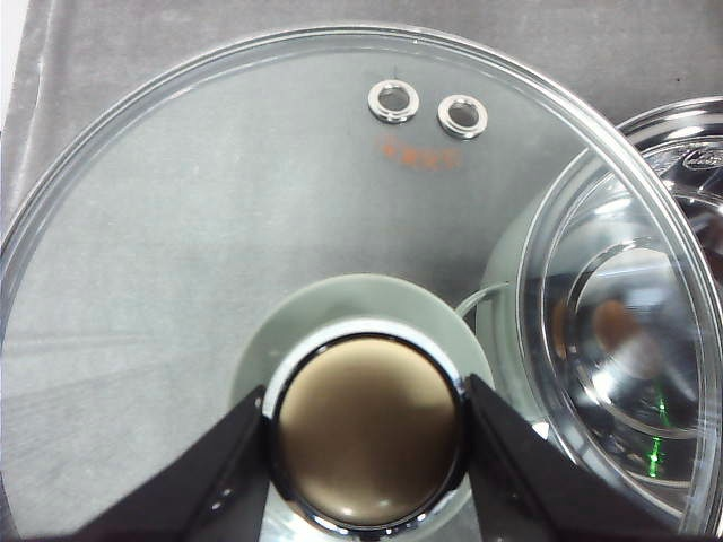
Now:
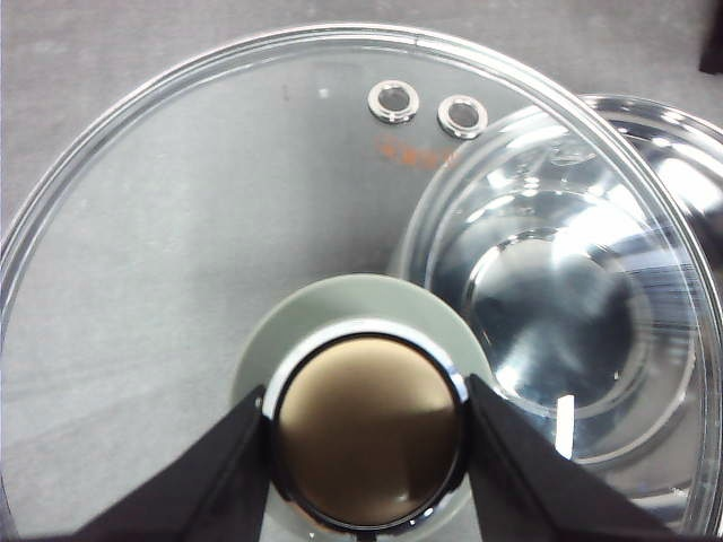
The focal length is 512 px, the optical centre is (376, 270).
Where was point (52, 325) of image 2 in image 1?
[159, 282]
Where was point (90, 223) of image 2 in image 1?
[202, 188]
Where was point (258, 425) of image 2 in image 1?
on the gripper
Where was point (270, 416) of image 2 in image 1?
on the gripper
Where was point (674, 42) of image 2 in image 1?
out of view
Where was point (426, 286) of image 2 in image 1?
[543, 283]
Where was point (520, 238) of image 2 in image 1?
[634, 245]
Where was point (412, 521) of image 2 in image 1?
moved
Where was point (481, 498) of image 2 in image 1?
on the gripper
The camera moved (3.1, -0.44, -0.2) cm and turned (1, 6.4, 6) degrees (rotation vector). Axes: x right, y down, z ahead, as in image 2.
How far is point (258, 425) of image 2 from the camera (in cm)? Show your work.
Same point in image 1: it moves with the camera, so can't triangulate
Estimated depth ≈ 10.3 cm
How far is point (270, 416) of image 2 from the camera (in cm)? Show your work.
Same point in image 1: it moves with the camera, so can't triangulate
Estimated depth ≈ 10.8 cm
